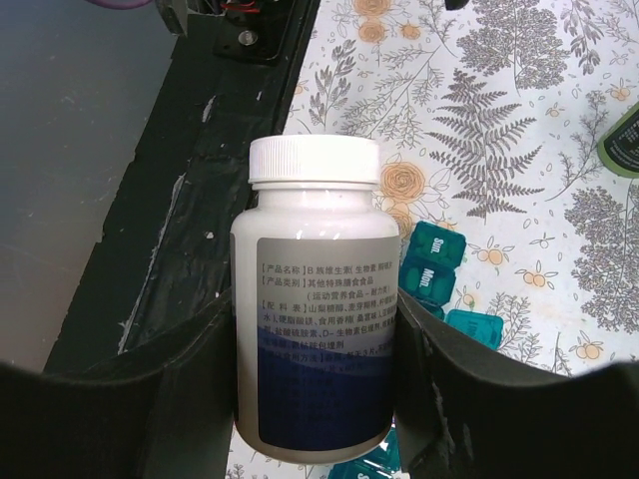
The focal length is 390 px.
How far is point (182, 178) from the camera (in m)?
0.35
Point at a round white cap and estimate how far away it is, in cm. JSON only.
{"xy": [340, 159], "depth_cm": 10.0}
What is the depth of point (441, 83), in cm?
37.2
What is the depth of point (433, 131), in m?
0.35
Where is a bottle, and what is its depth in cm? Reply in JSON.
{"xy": [316, 251], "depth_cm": 9.6}
